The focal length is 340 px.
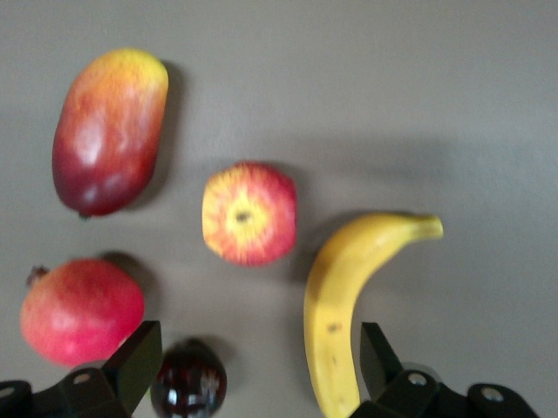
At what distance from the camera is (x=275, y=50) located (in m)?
0.25

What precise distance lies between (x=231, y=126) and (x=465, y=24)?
0.605 feet

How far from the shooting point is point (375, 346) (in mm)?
128

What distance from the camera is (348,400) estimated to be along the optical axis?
26.2 centimetres

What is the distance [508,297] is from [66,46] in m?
0.40

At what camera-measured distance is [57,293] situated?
225 mm

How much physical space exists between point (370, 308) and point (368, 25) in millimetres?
221

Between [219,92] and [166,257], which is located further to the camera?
[166,257]

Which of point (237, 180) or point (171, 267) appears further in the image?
point (171, 267)

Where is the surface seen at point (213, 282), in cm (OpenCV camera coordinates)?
(-5.8, 5.9, 28.5)

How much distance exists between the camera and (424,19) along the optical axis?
9.46 inches

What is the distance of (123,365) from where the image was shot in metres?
0.12

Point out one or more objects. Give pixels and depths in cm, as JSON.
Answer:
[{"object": "mango", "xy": [110, 131], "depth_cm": 21.1}, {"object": "apple", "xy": [248, 213], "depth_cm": 20.8}, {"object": "plain red fruit", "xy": [80, 309], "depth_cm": 22.6}, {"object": "dark fruit", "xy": [187, 384], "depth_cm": 25.0}, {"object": "banana", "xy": [348, 305], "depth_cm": 24.8}]

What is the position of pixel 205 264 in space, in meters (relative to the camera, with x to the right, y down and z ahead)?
(-0.064, 0.043, 0.282)

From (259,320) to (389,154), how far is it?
174 millimetres

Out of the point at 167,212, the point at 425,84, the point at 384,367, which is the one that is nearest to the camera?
the point at 384,367

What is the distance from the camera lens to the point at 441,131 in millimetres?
254

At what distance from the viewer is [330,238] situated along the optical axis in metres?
0.26
